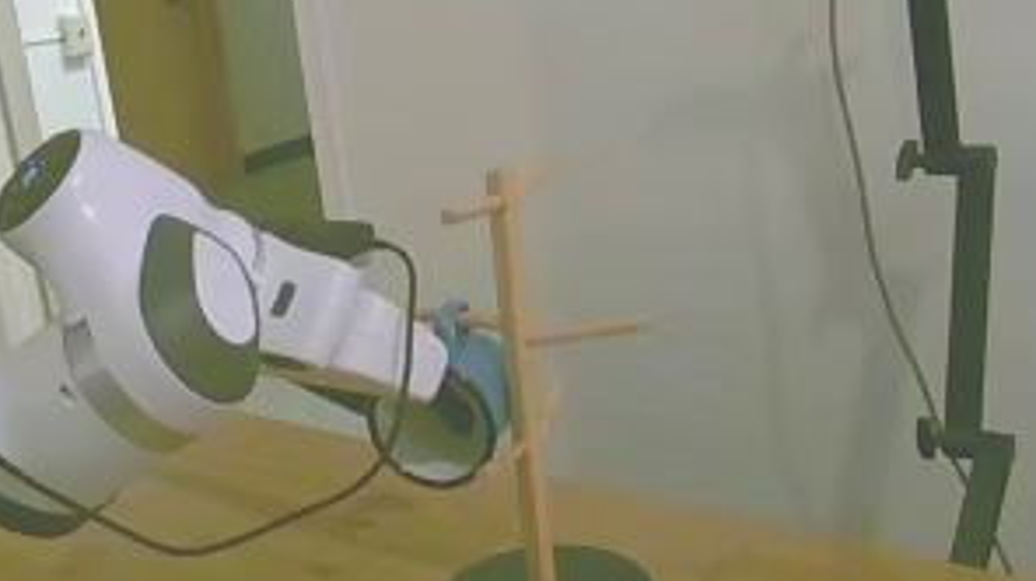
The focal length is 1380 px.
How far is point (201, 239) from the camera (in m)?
0.725
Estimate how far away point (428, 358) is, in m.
0.815
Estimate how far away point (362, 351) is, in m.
0.787
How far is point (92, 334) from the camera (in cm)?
68.2
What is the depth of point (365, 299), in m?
0.797
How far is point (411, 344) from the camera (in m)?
0.806
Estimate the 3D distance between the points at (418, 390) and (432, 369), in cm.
1.6
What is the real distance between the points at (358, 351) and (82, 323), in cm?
16.8
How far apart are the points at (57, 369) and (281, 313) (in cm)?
14.2
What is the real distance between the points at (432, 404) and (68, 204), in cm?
29.0
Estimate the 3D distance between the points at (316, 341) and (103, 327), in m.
0.135
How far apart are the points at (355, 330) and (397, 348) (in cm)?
2.8
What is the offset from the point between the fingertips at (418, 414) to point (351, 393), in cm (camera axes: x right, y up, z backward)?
-4.7, 1.4, -0.8
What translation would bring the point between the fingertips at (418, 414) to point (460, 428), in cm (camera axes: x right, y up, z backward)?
2.8, -0.5, 4.1
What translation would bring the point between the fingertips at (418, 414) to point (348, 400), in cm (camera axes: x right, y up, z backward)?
-4.9, 0.9, -0.6
